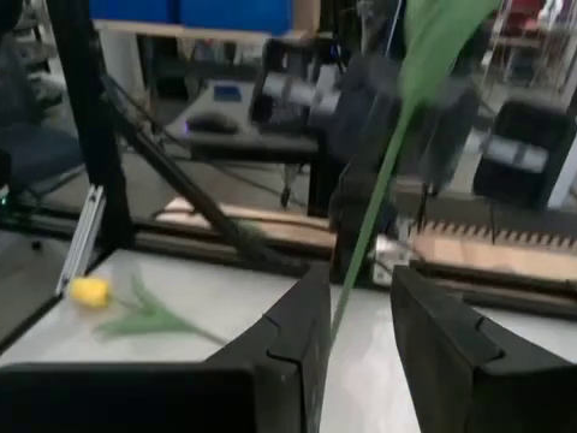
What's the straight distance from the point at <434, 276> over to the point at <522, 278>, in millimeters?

~130 millimeters

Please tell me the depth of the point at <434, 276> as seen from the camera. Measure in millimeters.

~571 millimeters

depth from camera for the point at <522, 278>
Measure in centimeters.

~55.1 centimeters

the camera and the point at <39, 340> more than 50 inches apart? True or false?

false

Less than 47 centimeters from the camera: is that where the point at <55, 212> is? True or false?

false

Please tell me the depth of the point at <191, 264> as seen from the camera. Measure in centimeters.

~60.7 centimeters

